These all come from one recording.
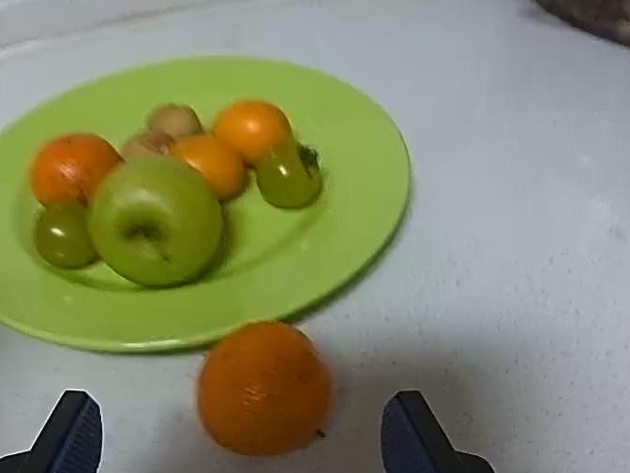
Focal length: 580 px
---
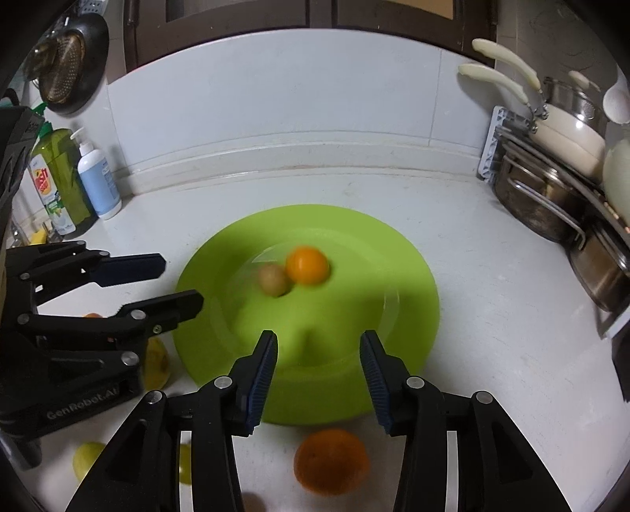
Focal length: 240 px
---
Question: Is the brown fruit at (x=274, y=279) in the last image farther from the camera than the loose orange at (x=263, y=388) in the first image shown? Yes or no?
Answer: Yes.

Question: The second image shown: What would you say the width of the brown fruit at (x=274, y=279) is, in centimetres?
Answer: 2.5 centimeters.

